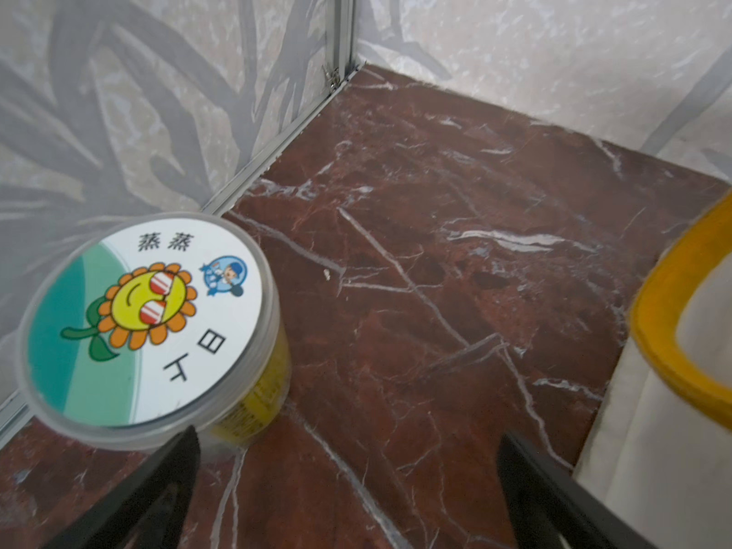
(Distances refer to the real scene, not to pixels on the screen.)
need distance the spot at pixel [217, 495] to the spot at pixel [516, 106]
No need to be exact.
0.46 metres
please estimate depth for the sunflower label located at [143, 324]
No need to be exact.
0.10 metres
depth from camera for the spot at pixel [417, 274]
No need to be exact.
0.23 metres
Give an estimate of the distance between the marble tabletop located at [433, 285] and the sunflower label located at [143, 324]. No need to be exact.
0.18 metres
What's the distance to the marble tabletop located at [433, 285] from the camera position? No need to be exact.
0.23 metres
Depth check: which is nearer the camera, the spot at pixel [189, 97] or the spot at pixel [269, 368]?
the spot at pixel [269, 368]
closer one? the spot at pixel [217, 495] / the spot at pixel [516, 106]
the spot at pixel [217, 495]
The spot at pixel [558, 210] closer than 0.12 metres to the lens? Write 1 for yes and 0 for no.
0
